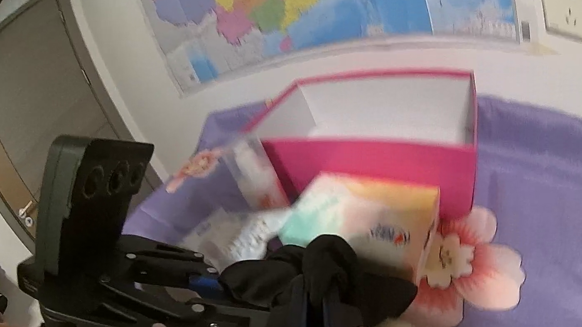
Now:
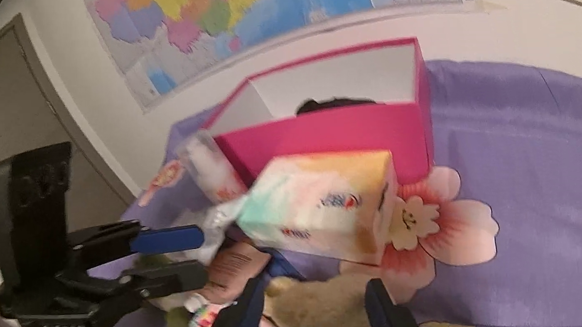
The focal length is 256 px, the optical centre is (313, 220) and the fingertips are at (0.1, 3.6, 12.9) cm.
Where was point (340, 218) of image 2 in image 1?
[387, 252]
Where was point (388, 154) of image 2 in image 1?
[437, 192]
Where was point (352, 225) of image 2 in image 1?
[399, 260]
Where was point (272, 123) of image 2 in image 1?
[325, 140]
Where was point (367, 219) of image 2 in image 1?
[414, 257]
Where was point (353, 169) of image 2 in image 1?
[403, 202]
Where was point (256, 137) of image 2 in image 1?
[306, 151]
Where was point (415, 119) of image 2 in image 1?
[469, 164]
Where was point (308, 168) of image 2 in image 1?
[358, 194]
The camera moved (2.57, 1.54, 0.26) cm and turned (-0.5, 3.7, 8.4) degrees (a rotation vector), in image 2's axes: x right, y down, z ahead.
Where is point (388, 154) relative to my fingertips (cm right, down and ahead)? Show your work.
In image 1: (437, 192)
Lens distortion: too large to triangulate
Depth by eye ≈ 20.6 cm
Right of the camera ≈ 6.3 cm
Down from the camera ≈ -5.7 cm
Offset = (right, down, depth) - fingertips = (6.3, -5.7, 20.6) - (0.1, 3.6, 12.9) = (6.2, -9.3, 7.7) cm
Between the fingers? no
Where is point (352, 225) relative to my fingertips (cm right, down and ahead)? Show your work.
In image 1: (399, 260)
Lens distortion: too large to triangulate
Depth by eye ≈ 17.1 cm
Right of the camera = (x - centre x) * depth / focal length = (352 - 313) * 17.1 / 256 = 2.6 cm
Down from the camera = (y - centre y) * depth / focal length = (225 - 220) * 17.1 / 256 = 0.3 cm
Offset = (right, down, depth) - fingertips = (2.6, 0.3, 17.1) - (0.1, 3.6, 12.9) = (2.5, -3.3, 4.2) cm
Between the fingers? no
